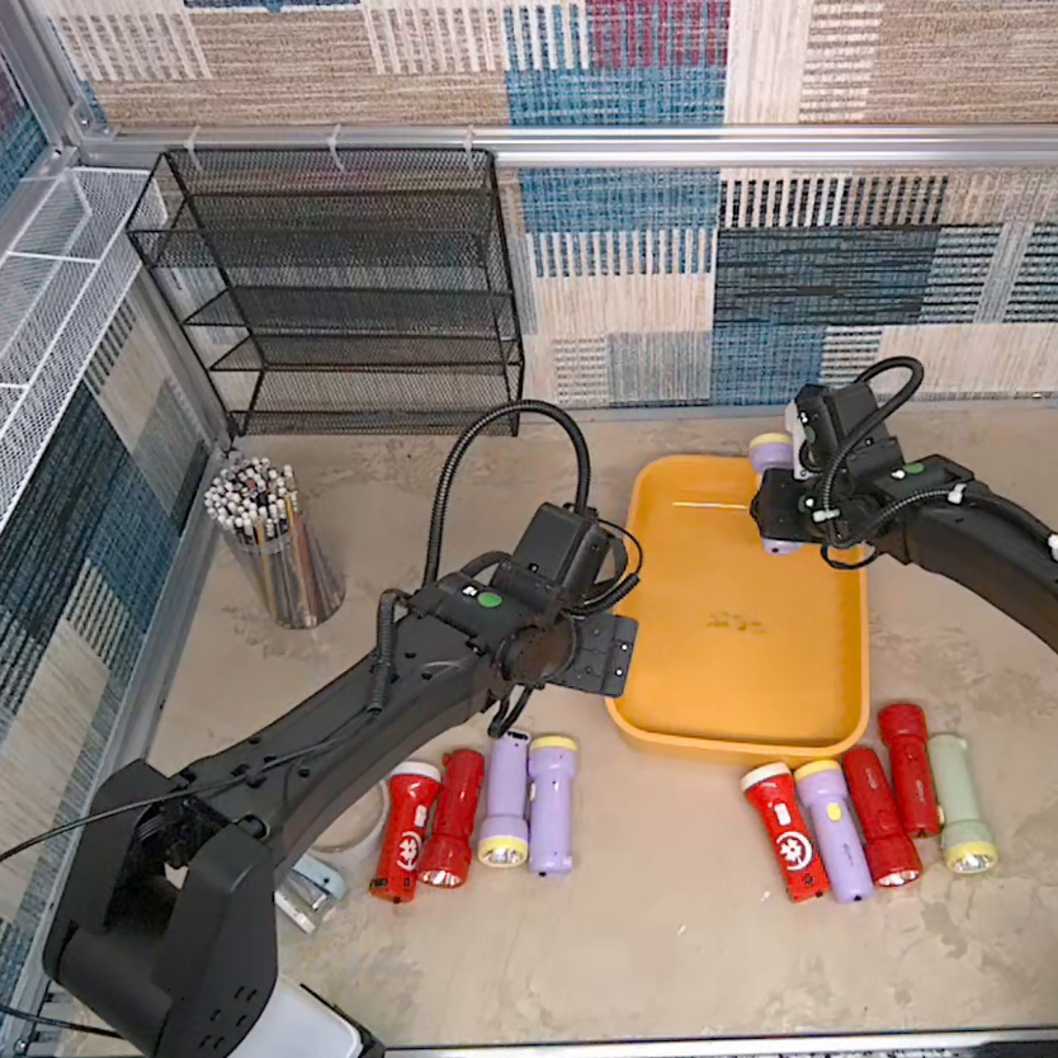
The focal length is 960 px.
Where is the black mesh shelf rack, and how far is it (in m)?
(327, 293), 1.114 m
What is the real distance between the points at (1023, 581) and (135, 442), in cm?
93.8
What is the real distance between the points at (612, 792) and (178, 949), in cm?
51.6
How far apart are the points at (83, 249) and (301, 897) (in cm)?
63.1
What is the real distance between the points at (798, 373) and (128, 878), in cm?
95.1
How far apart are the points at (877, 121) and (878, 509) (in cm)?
46.3
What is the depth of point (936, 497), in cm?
68.7
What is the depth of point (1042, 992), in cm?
80.7
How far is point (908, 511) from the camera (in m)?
0.70
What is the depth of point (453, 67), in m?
0.91
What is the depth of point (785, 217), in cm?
105.5
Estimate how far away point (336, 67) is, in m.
0.91
